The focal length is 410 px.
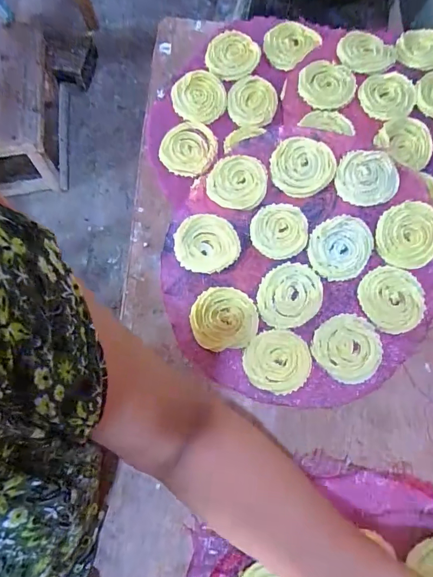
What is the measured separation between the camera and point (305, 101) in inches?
22.49

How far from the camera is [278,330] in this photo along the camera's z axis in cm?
47.8

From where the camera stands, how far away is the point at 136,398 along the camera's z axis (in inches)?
12.62

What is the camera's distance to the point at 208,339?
1.563 feet

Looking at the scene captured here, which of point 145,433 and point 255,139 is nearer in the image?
point 145,433

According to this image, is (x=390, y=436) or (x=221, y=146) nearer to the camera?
(x=390, y=436)

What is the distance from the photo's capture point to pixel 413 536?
382 mm

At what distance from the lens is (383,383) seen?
459 mm

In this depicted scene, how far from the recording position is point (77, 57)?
176.8cm

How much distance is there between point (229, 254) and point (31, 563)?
363 millimetres

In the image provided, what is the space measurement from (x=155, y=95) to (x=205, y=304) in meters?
0.324

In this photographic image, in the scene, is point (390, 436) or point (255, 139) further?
point (255, 139)

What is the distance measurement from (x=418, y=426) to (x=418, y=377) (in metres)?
0.055

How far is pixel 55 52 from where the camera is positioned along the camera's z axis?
69.90 inches

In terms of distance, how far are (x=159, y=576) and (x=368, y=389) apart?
297mm

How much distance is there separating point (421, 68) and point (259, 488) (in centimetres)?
60.1

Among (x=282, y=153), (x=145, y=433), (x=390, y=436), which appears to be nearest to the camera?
(x=145, y=433)

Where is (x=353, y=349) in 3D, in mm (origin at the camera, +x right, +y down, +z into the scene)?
(159, 72, 468)

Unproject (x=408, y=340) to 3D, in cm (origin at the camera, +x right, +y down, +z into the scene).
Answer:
(22.6, 6.2, 47.3)

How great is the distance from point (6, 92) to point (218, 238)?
1.300 m

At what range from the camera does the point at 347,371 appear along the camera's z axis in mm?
461

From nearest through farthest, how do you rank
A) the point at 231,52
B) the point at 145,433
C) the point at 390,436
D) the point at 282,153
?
the point at 145,433
the point at 390,436
the point at 282,153
the point at 231,52

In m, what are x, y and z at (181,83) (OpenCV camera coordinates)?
(-0.047, -0.275, 0.576)
